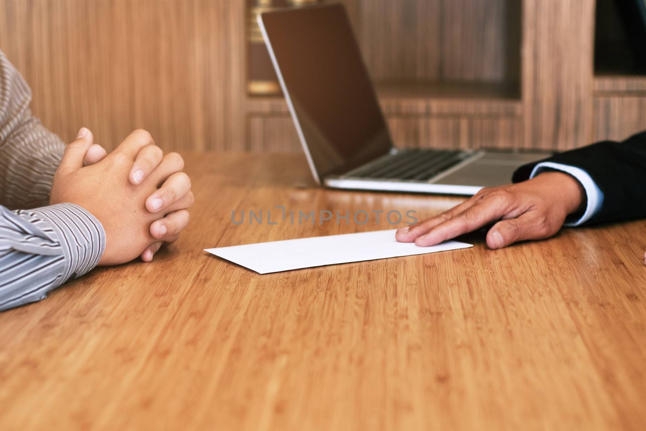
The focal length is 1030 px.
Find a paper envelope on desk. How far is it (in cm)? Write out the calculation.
Position in the image: (325, 251)
Edge pixels: (205, 251), (470, 245)
Size in the image = sqrt((470 - 205)^2 + (251 - 245)^2) = 265 px
Real size ≈ 22.9 cm
Distance from the camera = focal length * real size / size in the image = 1030 * 22.9 / 265 = 89.0 cm
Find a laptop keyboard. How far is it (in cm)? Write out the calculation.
Position in the image: (412, 165)
Edge pixels: (344, 175), (472, 154)
Size in the image = sqrt((472 - 344)^2 + (175 - 154)^2) = 130 px
Real size ≈ 15.7 cm
Distance from the camera = focal length * real size / size in the image = 1030 * 15.7 / 130 = 124.4 cm
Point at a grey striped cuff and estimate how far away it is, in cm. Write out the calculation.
Position in the image: (76, 236)
Edge pixels: (59, 203), (92, 268)
Size in the image = sqrt((92 - 59)^2 + (268 - 203)^2) = 73 px
Real size ≈ 5.8 cm
Distance from the camera = focal length * real size / size in the image = 1030 * 5.8 / 73 = 81.8 cm
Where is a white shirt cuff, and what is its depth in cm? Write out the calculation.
Position in the image: (584, 181)
Edge pixels: (543, 161), (599, 210)
Size in the image = sqrt((599 - 543)^2 + (210 - 161)^2) = 74 px
Real size ≈ 7.0 cm
Distance from the camera = focal length * real size / size in the image = 1030 * 7.0 / 74 = 97.4 cm
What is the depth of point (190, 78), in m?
1.518
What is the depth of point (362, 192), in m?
1.151
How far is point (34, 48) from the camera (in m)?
1.510
